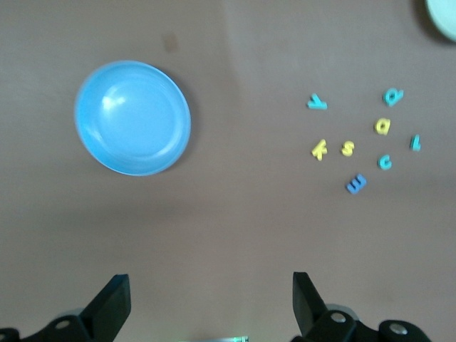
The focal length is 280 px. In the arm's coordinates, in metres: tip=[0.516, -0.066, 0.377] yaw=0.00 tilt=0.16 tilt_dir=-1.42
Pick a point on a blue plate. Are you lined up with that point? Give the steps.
Blue plate: at (132, 117)
Going straight down, the gripper lands at: (219, 157)
Gap right in the image ≈ -0.156 m
Gap up in the image ≈ 0.080 m
Image right, in the arm's axes = (cos(yaw), sin(yaw)) = (cos(0.00), sin(0.00)) = (1.000, 0.000)
Image up, in the arm's axes = (-sin(yaw), cos(yaw)) = (0.000, 1.000)
Move = gap right × image right + gap up × image up = -0.156 × (1.000, 0.000) + 0.080 × (0.000, 1.000) = (-0.156, 0.080) m
Goal = tip + move = (0.516, -0.066) + (-0.156, 0.080) = (0.360, 0.014) m
Length of the move = √((-0.156)² + 0.080²) = 0.175 m
Lined up (within 0.02 m)? 0.175 ≥ 0.02, so no
